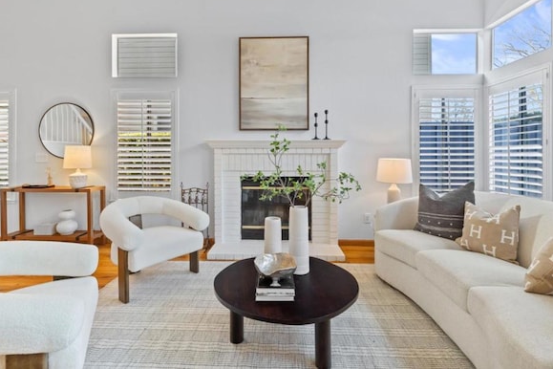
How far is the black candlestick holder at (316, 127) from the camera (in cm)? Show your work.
Endpoints: (316, 112), (316, 140)
True span ≈ 34.9 cm
Span in the image = 140 - 112 = 28 px
Focal length ≈ 290 px
Distance = focal length · true span / span in the image = 290 · 34.9 / 28 = 361.5 cm
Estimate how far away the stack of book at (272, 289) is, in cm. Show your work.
Endpoints: (255, 288), (295, 288)
True span ≈ 21.5 cm
Span in the image = 295 - 255 = 40 px
Distance = focal length · true span / span in the image = 290 · 21.5 / 40 = 155.9 cm
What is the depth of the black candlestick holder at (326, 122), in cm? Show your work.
Endpoints: (326, 109), (326, 139)
True span ≈ 38.1 cm
Span in the image = 139 - 109 = 30 px
Distance = focal length · true span / span in the image = 290 · 38.1 / 30 = 368.3 cm
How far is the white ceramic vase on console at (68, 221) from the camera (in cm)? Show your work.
Endpoints: (66, 209), (66, 235)
True span ≈ 32.1 cm
Span in the image = 235 - 209 = 26 px
Distance = focal length · true span / span in the image = 290 · 32.1 / 26 = 358.0 cm
